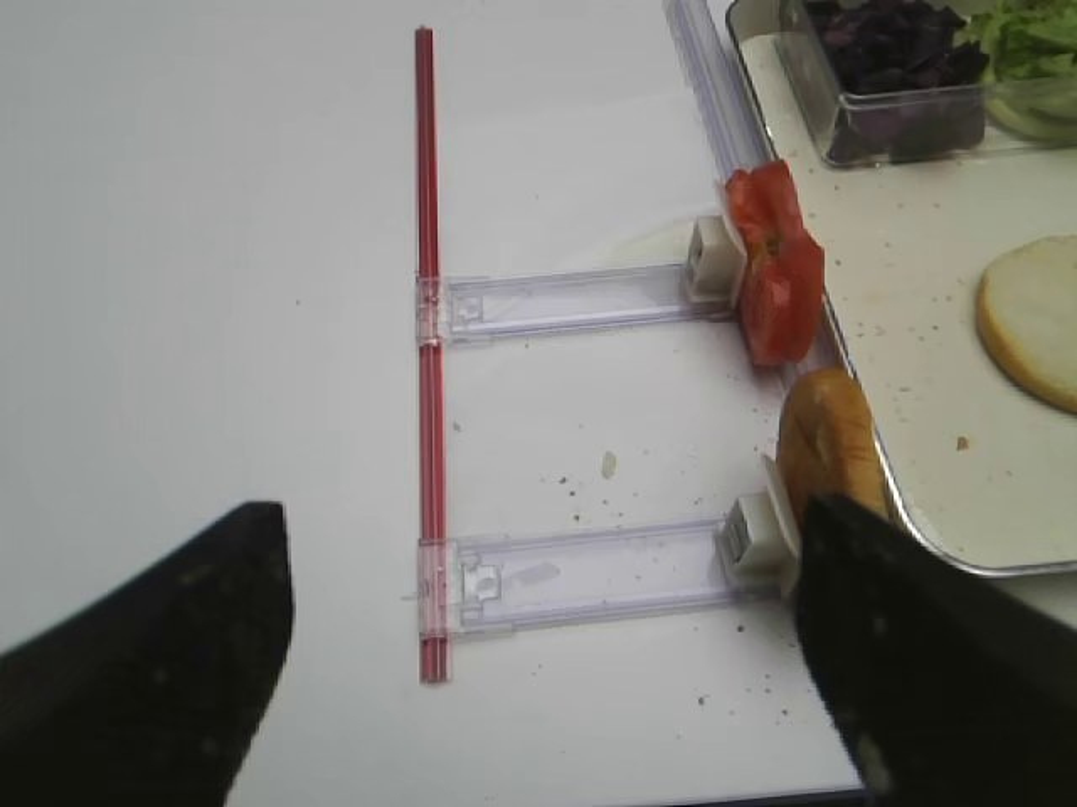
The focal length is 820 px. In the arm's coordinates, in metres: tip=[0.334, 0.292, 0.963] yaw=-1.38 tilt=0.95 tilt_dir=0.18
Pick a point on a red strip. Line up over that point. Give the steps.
Red strip: pixel (433, 429)
Where the gripper would land: (538, 761)
Offset right in the picture ~ -0.045 m
Offset up in the picture ~ 0.136 m
Picture right, in the arm's axes = (cos(yaw), sin(yaw)) = (cos(-1.38), sin(-1.38)) = (0.190, -0.982)
Picture up, in the arm's axes = (-sin(yaw), cos(yaw)) = (0.982, 0.190)
Move = offset right * picture right + offset up * picture up = -0.045 * (0.190, -0.982) + 0.136 * (0.982, 0.190) = (0.125, 0.070) m
New position = tip + move = (0.334, 0.292) + (0.125, 0.070) = (0.459, 0.362) m
Length of the move = sqrt(0.125**2 + 0.070**2) = 0.143 m
Lined up to begin with (within 0.02 m)? 0.143 >= 0.02, so no
